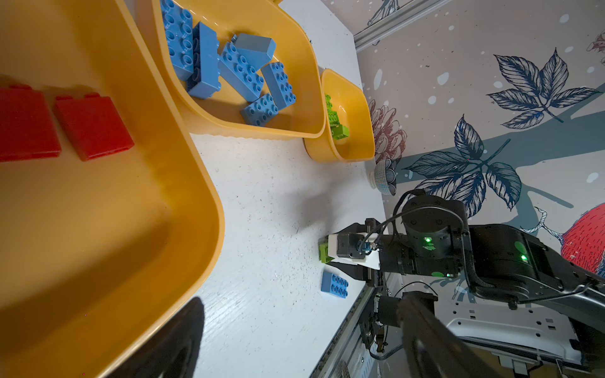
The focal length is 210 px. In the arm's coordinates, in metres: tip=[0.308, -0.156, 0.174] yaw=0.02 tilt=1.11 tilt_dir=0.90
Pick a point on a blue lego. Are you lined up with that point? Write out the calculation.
Blue lego: pixel (335, 285)
Spot straight below the gripper: (187, 287)
Gap right in the picture ≈ 0.293 m
Gap up in the picture ≈ -0.032 m
Picture right, in the arm's axes = (cos(yaw), sin(yaw)) = (cos(0.02), sin(0.02)) = (1.000, 0.020)
Picture up, in the arm's axes = (-sin(yaw), cos(yaw)) = (-0.020, 1.000)
Move = gap right * picture right + gap up * picture up = 0.293 * (1.000, 0.020) + (-0.032) * (-0.020, 1.000) = (0.294, -0.026) m
New position = tip + move = (0.308, -0.156) + (0.294, -0.026) = (0.602, -0.182) m
Length of the move = sqrt(0.294^2 + (-0.026)^2) = 0.295 m
Lined up (within 0.02 m)? 0.295 >= 0.02, so no
